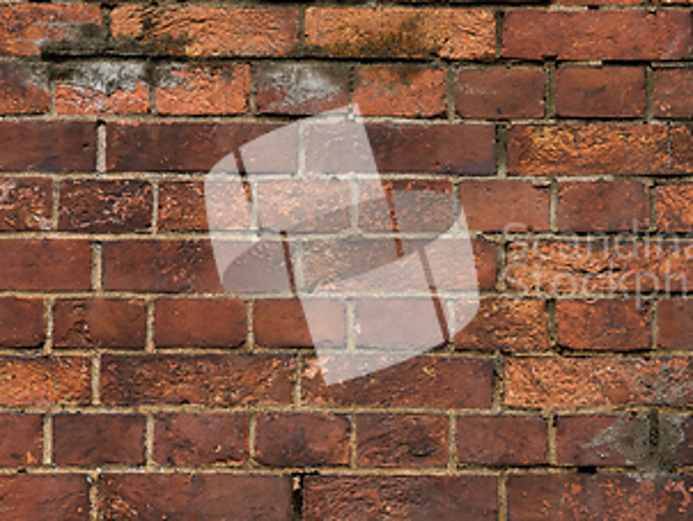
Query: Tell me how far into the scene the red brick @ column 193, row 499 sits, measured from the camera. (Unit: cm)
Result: 99.0
